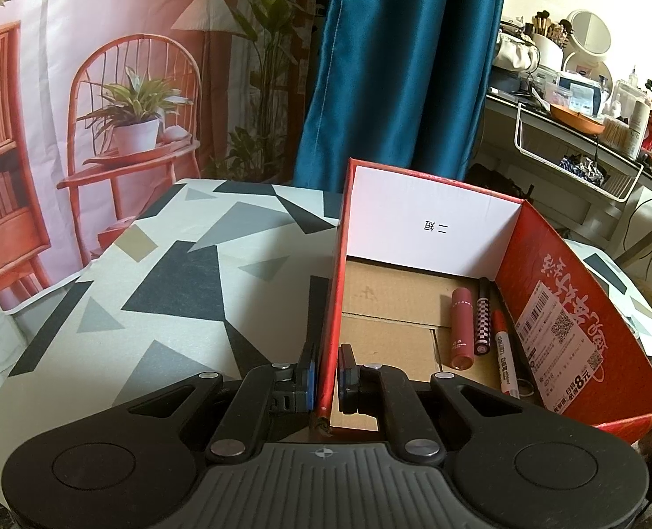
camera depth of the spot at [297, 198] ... 0.56 m.
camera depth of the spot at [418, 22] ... 0.41 m.
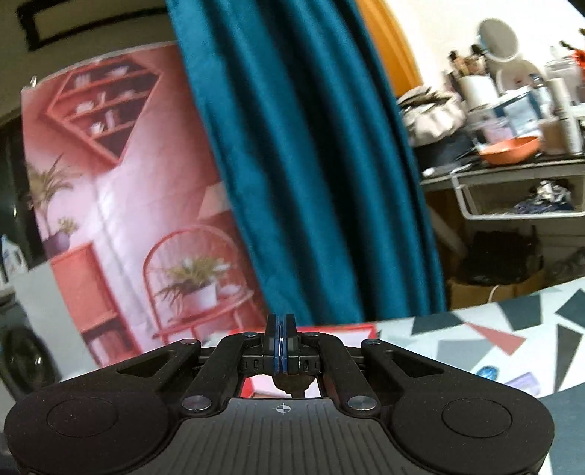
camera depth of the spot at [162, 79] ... 1.03 m.
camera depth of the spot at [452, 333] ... 0.43 m.
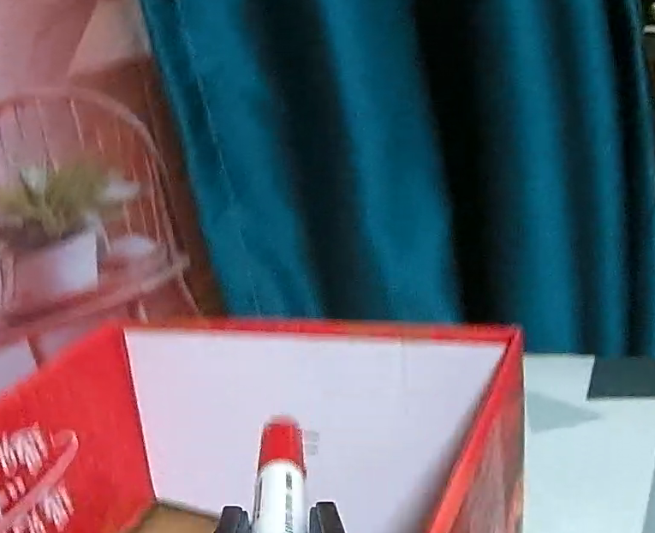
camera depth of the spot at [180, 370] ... 0.34 m.
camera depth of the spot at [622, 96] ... 0.58 m.
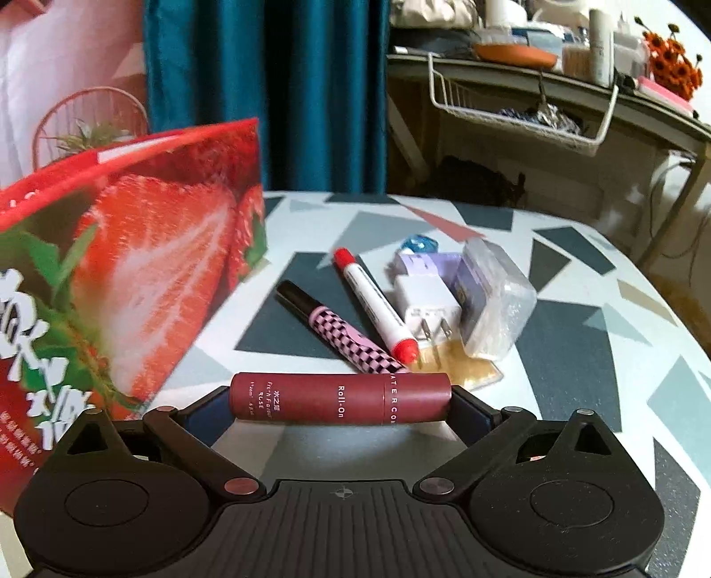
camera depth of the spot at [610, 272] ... 0.31 m.
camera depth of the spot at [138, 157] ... 0.13 m.
